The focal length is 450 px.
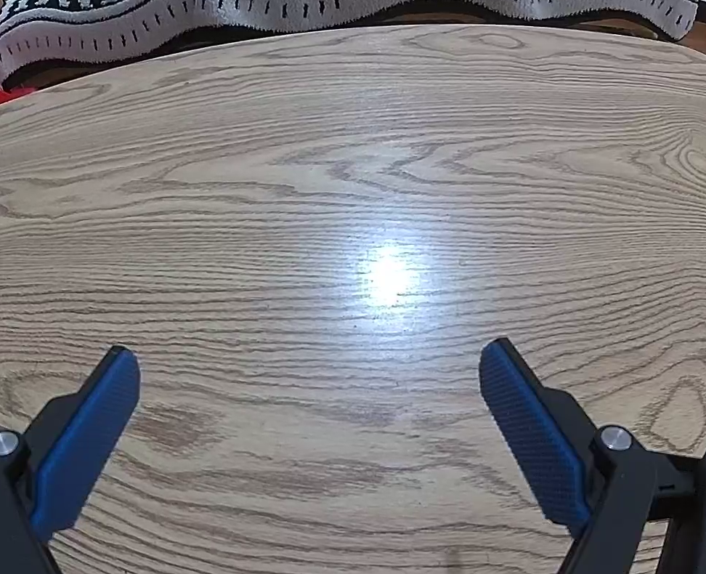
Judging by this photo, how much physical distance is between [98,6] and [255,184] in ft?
2.379

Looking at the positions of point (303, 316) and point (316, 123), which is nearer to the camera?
point (303, 316)

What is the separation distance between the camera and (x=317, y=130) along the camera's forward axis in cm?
30.9

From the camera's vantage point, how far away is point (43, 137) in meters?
0.354

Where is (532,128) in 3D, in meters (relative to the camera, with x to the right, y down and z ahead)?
(0.134, -0.112, 0.295)

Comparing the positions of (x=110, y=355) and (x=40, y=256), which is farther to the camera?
(x=40, y=256)

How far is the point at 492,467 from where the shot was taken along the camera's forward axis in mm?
183

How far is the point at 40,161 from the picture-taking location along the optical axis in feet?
1.089

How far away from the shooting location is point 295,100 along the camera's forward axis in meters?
0.332

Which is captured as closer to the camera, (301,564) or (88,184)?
(301,564)

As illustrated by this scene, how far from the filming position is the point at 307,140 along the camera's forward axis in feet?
1.001

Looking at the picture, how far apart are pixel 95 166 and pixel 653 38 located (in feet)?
3.357

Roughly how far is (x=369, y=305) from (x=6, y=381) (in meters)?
0.233

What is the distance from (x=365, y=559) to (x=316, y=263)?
0.515 feet

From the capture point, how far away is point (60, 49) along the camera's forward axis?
2.277 feet

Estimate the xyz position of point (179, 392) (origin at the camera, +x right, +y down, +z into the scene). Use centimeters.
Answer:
(-8.7, 5.6, 21.2)

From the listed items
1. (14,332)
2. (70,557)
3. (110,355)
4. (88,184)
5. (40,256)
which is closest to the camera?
(110,355)

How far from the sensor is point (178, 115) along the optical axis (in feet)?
1.114

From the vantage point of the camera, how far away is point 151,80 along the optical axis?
380 mm

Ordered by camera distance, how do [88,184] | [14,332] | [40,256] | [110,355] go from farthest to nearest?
[88,184], [40,256], [14,332], [110,355]

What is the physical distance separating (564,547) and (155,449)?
0.198 metres

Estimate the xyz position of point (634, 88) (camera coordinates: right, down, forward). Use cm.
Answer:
(26.2, -16.7, 31.7)

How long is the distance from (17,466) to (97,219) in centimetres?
26.7
